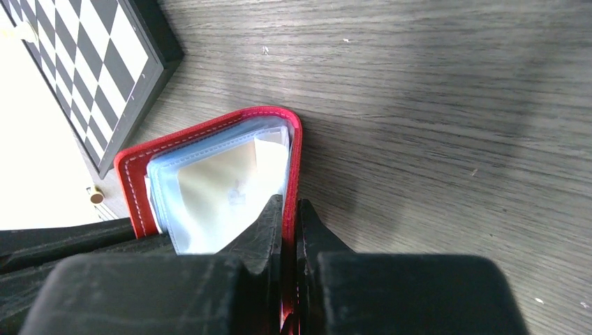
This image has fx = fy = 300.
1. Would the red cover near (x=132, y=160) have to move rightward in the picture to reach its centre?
yes
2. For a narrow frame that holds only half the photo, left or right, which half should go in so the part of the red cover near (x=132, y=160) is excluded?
right
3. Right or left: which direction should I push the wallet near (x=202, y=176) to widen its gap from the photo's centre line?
left
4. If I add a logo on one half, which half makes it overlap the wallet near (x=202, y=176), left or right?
left
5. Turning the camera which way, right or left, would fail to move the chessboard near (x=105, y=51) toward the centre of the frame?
right
